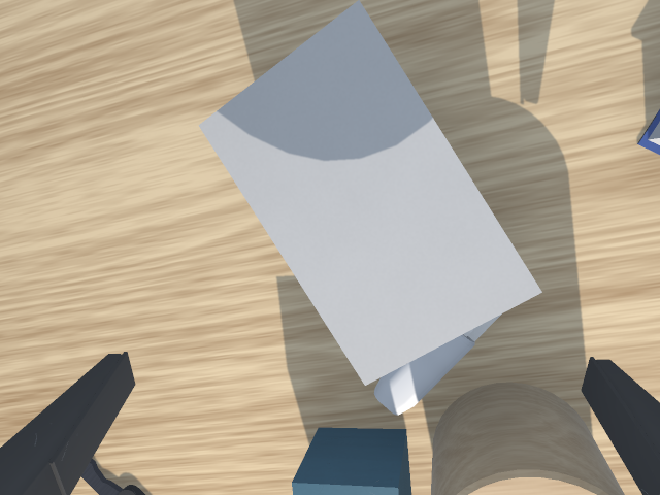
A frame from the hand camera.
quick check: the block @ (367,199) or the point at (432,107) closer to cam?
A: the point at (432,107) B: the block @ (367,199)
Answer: B
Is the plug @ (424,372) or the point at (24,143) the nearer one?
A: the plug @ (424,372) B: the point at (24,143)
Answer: A
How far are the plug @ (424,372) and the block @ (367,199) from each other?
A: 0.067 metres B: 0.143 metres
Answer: A
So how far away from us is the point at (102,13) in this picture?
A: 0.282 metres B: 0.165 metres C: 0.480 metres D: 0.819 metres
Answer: B
